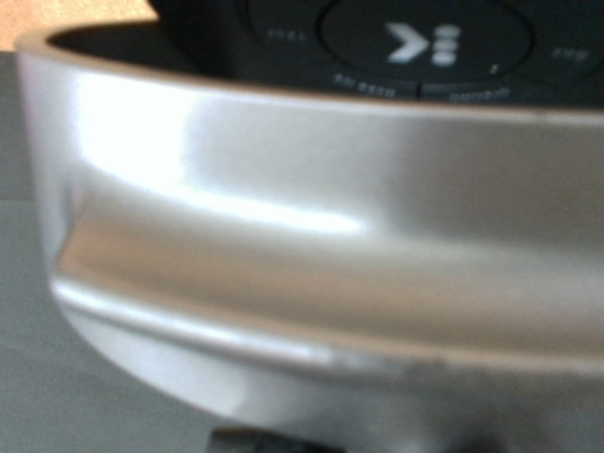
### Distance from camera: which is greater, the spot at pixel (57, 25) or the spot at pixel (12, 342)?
The spot at pixel (57, 25) sits farther back.

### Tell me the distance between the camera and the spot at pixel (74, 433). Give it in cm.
It's roughly 37.2 cm from the lens.

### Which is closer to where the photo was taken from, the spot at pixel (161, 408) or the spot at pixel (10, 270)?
That's the spot at pixel (161, 408).

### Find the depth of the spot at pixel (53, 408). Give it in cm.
Depth: 38.0 cm.

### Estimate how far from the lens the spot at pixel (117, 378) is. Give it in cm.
39.5 cm, roughly.

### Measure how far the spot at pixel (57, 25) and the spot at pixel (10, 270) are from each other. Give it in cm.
Around 27.3 cm.

